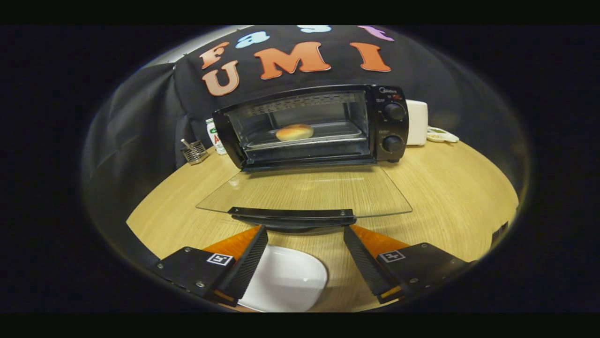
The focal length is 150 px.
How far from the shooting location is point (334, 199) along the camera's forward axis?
237mm

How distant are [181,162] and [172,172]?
123 millimetres

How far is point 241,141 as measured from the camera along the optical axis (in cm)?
31.5

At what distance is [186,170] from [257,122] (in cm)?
47.6

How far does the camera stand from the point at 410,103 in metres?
0.260

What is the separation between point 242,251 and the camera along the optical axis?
0.312 feet

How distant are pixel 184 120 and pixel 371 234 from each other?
1.365 metres

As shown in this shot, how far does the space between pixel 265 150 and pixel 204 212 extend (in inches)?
8.12

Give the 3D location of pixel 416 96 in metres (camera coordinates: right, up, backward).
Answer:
(0.669, 0.541, -0.604)

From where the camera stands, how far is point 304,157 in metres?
0.309

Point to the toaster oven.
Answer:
(311,124)

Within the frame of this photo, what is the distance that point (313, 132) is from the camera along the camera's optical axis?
0.321 m

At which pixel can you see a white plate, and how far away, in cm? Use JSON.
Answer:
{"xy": [286, 281], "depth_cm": 12.5}

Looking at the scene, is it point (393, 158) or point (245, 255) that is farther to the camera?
point (393, 158)

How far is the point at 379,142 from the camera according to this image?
0.800ft

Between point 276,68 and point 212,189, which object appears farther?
point 276,68

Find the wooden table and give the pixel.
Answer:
(450, 197)

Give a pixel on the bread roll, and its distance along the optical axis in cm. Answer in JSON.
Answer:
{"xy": [294, 132], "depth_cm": 30.3}

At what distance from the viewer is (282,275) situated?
0.434ft

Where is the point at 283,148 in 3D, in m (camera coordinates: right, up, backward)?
(-0.043, 0.064, -0.311)

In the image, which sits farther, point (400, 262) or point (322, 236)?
point (322, 236)
